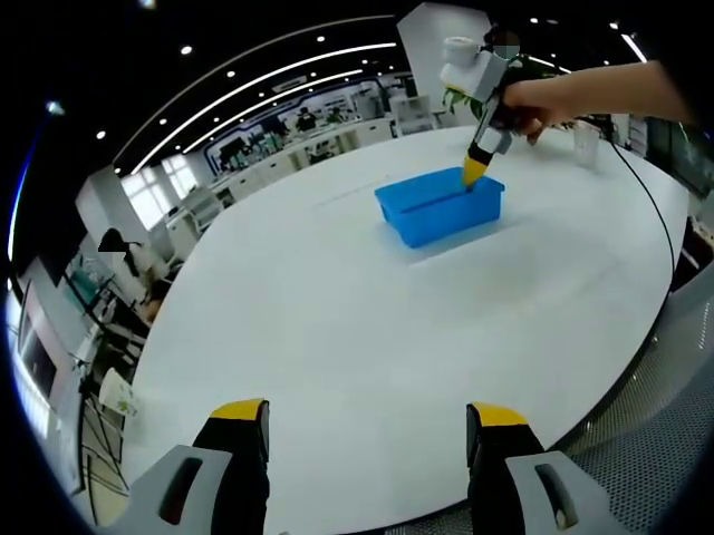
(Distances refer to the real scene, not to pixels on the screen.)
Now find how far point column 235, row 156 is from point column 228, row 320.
~5656mm
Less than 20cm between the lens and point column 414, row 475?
yes
